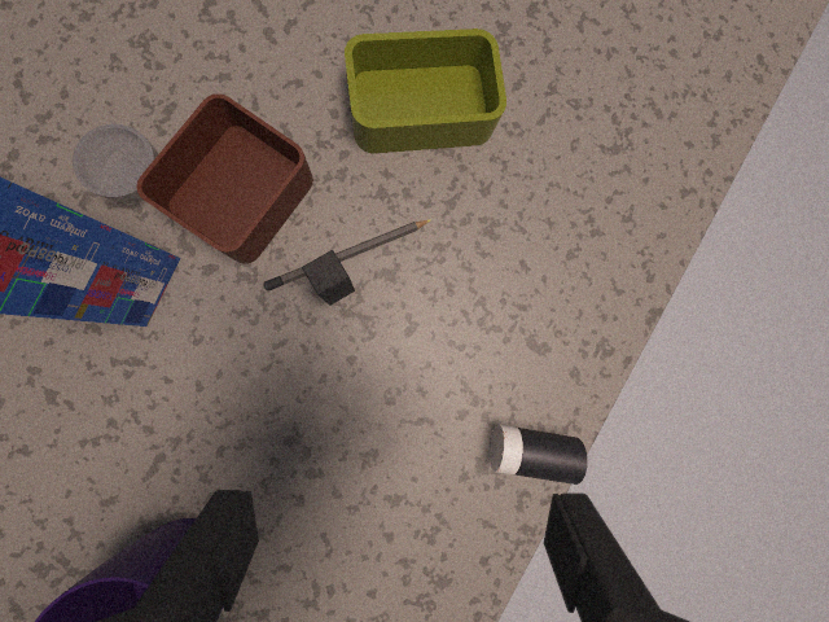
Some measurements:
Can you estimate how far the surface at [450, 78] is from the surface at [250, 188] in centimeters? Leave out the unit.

18

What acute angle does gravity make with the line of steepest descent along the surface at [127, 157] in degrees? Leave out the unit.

90

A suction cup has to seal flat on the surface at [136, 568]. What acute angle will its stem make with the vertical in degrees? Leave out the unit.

89

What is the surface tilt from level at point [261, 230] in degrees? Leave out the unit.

89

